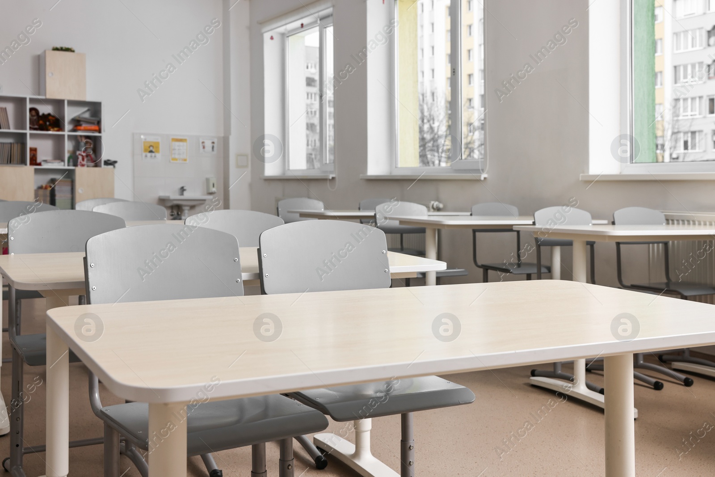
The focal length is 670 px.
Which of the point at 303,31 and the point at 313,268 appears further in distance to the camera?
the point at 303,31

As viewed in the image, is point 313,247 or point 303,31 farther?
point 303,31

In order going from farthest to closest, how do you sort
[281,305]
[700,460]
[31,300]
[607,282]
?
[31,300] > [607,282] > [700,460] > [281,305]

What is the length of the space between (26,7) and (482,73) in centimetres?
504

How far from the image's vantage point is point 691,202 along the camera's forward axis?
3.87 metres

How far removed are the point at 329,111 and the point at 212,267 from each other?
5.98 metres

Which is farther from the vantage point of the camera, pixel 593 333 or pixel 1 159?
pixel 1 159

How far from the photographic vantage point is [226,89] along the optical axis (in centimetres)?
842

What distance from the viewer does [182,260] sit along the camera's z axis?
1.63m

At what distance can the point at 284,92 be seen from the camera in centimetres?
818

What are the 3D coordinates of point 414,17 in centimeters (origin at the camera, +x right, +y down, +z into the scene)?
(54, -209, 634)

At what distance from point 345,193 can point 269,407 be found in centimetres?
565

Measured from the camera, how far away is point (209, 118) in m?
8.38

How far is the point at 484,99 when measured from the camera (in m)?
5.41

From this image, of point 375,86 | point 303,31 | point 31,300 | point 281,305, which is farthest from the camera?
point 303,31

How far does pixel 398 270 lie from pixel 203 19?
7.24 meters

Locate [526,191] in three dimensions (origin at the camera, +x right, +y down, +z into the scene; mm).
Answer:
(1246, -346, 4953)

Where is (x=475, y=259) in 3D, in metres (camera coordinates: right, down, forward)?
(0.81, 0.15, 4.59)

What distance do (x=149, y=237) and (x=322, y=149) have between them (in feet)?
19.9

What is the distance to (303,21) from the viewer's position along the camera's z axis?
7.66m

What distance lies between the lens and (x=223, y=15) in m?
8.48

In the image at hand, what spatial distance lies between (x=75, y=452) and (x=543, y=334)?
1819 millimetres

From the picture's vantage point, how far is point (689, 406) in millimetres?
2852
